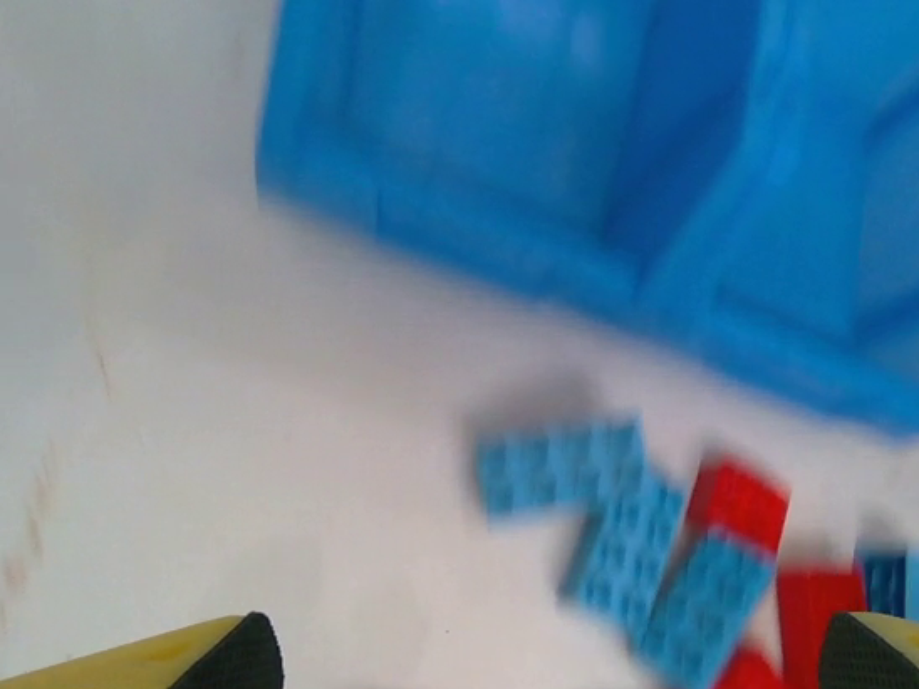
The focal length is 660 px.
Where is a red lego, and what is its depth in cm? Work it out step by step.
Pixel: (732, 498)
Endpoints: (695, 487), (785, 519)
Span in the image = √((785 - 695)² + (519 - 487)²) = 96 px
Real span ≈ 4.3 cm
Distance from the camera = focal length · real span / span in the image = 660 · 4.3 / 96 = 29.6 cm
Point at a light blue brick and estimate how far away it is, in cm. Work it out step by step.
Pixel: (698, 621)
Endpoints: (666, 681), (741, 545)
Span in the image = √((741 - 666)² + (681 - 545)²) = 155 px
Real span ≈ 6.4 cm
Distance from the camera = focal length · real span / span in the image = 660 · 6.4 / 155 = 27.3 cm
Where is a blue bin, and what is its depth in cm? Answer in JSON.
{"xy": [810, 193], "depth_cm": 36.8}
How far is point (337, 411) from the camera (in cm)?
25.2
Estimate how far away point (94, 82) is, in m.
0.248
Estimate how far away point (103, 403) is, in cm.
22.5
